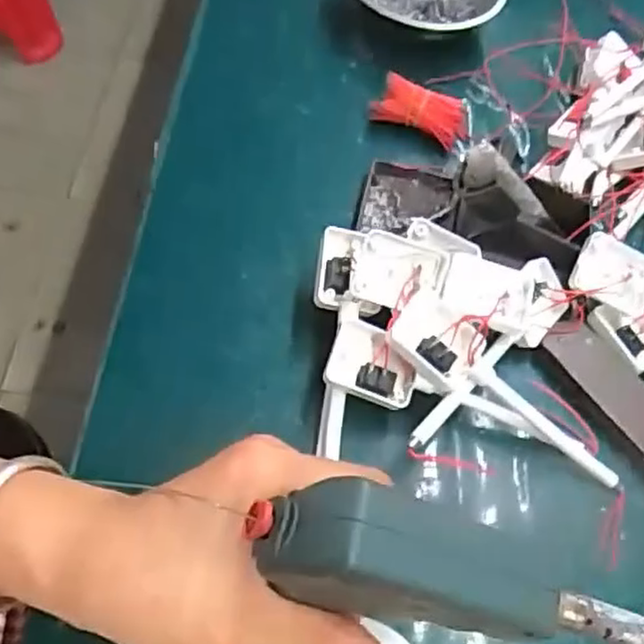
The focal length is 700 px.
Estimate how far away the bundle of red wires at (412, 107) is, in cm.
50.2
